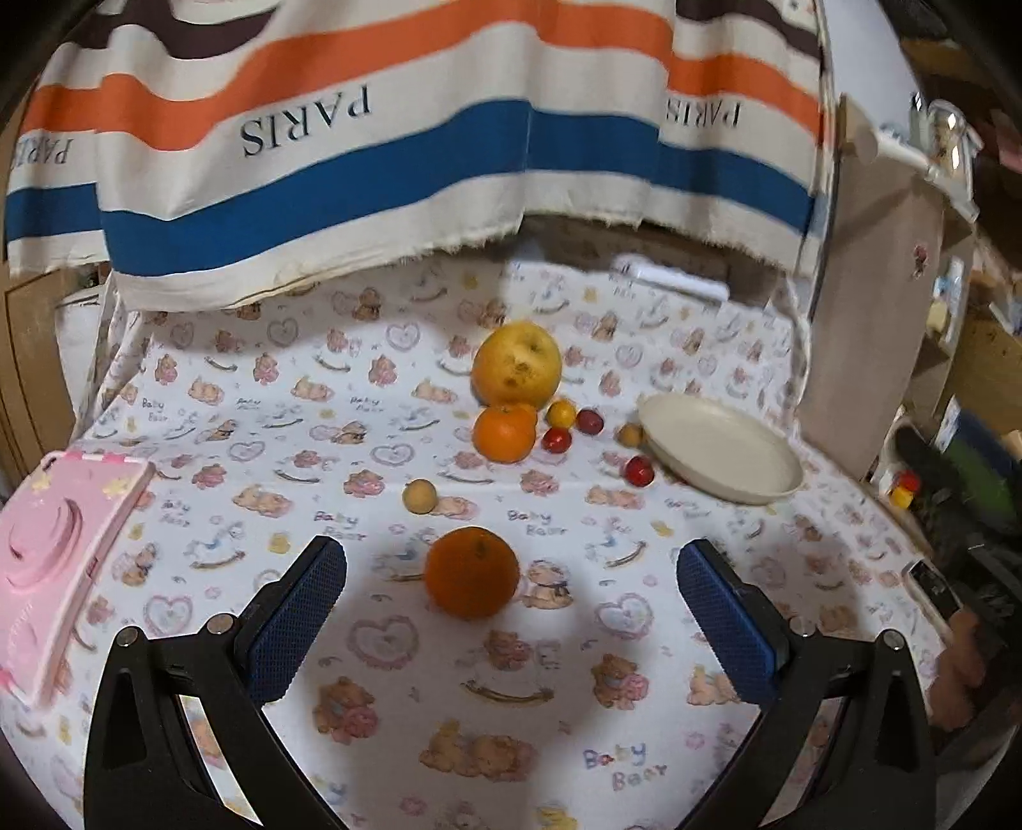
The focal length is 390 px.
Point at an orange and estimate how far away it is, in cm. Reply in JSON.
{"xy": [470, 574], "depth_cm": 17.6}
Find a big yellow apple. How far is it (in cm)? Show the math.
Pixel: (516, 367)
Endpoints: (474, 361), (561, 367)
Apparent size = sqrt((561 - 474)^2 + (367 - 361)^2) = 87 px
True size ≈ 8.4 cm
Depth = focal length * true size / apparent size = 390 * 8.4 / 87 = 37.7 cm
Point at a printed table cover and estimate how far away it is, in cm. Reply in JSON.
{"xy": [285, 419], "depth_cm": 33.1}
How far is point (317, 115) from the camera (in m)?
0.231
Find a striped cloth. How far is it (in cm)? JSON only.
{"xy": [232, 150], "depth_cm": 21.0}
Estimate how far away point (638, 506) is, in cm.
29.1
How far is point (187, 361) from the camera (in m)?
0.322
